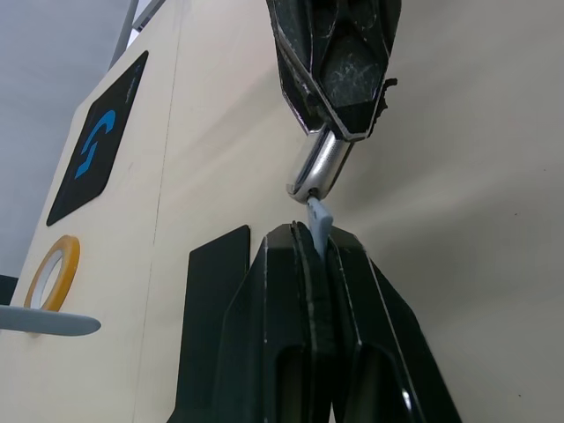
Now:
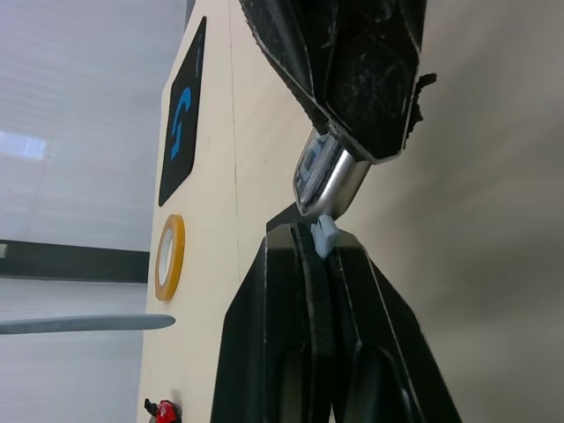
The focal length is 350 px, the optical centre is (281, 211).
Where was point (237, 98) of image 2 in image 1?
[172, 131]
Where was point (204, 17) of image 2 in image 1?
[146, 51]
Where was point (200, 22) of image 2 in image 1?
[140, 55]
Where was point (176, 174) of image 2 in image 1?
[79, 195]
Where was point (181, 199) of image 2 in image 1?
[79, 221]
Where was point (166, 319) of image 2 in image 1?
[90, 322]
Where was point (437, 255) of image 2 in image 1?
hidden
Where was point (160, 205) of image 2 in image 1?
[49, 225]
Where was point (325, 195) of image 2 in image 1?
moved
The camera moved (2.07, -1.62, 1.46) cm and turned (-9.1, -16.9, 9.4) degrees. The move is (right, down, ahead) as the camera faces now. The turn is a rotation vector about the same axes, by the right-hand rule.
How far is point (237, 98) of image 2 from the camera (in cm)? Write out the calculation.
In image 1: (172, 131)
Lens distortion: small
With the camera's turn undone = (172, 131) rotated by (9.1, 16.9, -9.4) degrees = (260, 86)
Disparity in x = 260 - 237 = 23 px
Pixels from centre = 260 - 281 = -21 px
Depth = (focal length × move right - pixels from centre × move ahead) / disparity = (350 × 2.07 - (-21) × 1.46) / 23 = (724.5 - (-30.66)) / 23 = 755.16 / 23 = 32.8 cm
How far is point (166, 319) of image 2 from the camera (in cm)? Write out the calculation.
In image 1: (90, 322)
Lens distortion: small
With the camera's turn undone = (90, 322) rotated by (9.1, 16.9, -9.4) degrees = (226, 273)
Disparity in x = 226 - 166 = 60 px
Pixels from centre = 226 - 281 = -55 px
Depth = (focal length × move right - pixels from centre × move ahead) / disparity = (350 × 2.07 - (-55) × 1.46) / 60 = (724.5 - (-80.3)) / 60 = 804.8 / 60 = 13.4 cm
